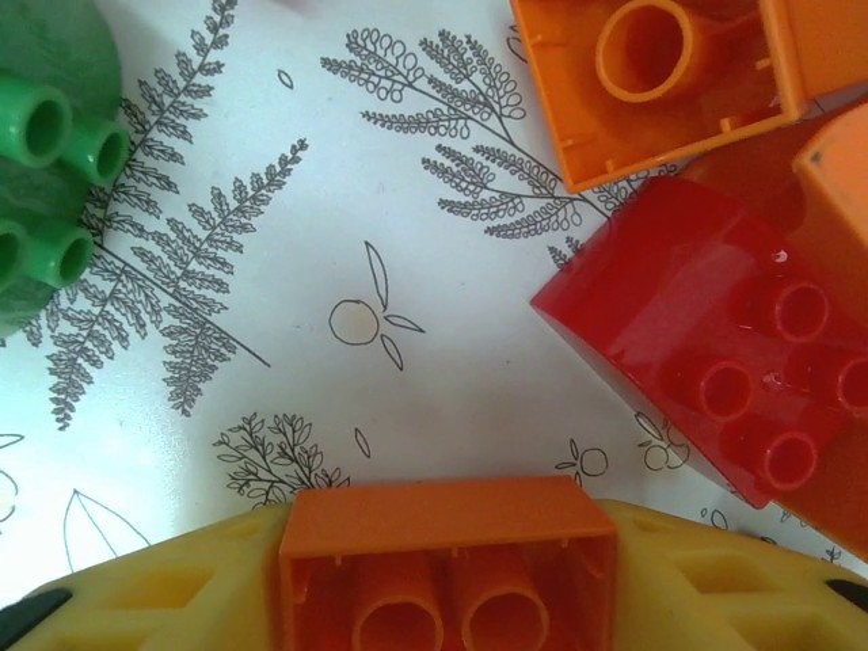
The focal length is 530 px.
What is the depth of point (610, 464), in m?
0.101
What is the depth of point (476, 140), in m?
0.090
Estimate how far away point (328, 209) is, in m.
0.088
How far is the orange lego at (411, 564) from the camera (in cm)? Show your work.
Real span ≈ 4.8 cm
Opposite edges: (280, 564), (613, 564)
Span in the image = 613 - 280 = 333 px
Depth = focal length × real span / span in the image = 530 × 4.8 / 333 = 7.6 cm
